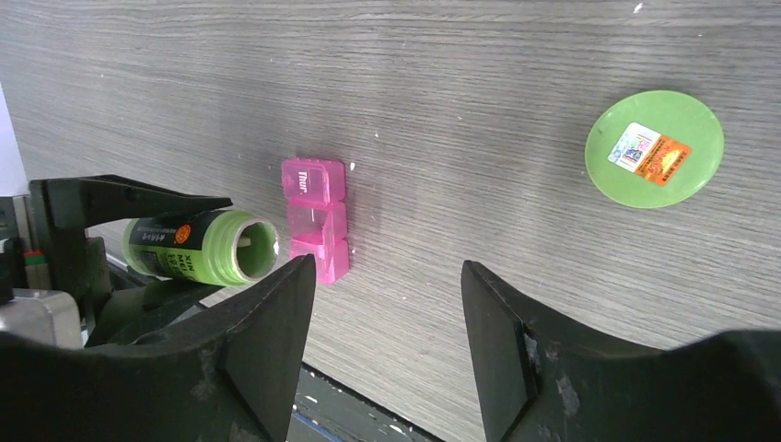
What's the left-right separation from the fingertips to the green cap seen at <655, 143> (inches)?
Estimate: 4.4 inches right.
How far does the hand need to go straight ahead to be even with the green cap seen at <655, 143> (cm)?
Looks like 4.7 centimeters.
